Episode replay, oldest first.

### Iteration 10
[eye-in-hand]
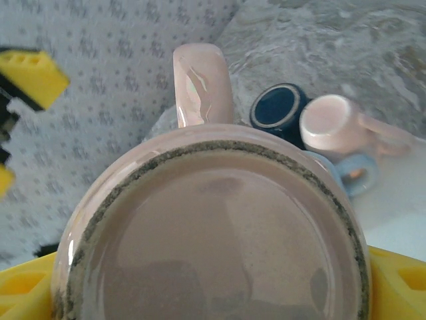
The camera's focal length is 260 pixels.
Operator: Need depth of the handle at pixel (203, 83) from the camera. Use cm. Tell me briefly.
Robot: 9.0 cm.
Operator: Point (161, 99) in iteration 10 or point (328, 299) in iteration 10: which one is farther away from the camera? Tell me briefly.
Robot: Point (161, 99) in iteration 10, it's more distant.

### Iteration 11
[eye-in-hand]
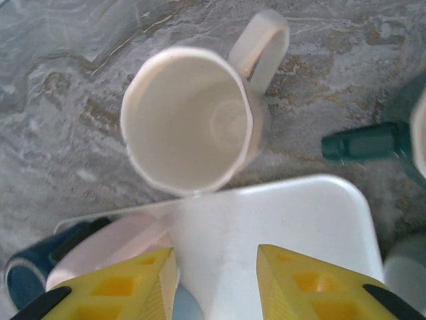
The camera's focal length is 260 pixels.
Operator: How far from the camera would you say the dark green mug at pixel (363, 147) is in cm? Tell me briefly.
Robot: It's roughly 12.6 cm from the lens.
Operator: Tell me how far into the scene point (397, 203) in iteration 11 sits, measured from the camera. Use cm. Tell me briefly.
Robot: 20.9 cm from the camera.
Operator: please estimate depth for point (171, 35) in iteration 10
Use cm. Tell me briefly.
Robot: Roughly 70.4 cm.
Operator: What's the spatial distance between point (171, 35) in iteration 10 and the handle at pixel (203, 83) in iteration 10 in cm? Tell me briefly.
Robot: My estimate is 69.8 cm.
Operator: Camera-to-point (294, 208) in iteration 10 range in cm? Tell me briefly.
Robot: 7.1 cm, roughly.
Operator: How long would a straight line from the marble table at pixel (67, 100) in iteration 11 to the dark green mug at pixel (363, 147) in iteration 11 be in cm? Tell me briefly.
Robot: Roughly 33.7 cm in a straight line.
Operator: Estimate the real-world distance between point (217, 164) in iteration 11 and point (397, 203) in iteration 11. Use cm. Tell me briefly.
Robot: Just about 15.1 cm.
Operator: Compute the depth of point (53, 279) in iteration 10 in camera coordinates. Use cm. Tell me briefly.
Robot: It's roughly 6.6 cm from the lens.
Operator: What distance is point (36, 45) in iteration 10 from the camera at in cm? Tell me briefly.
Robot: About 55.2 cm from the camera.
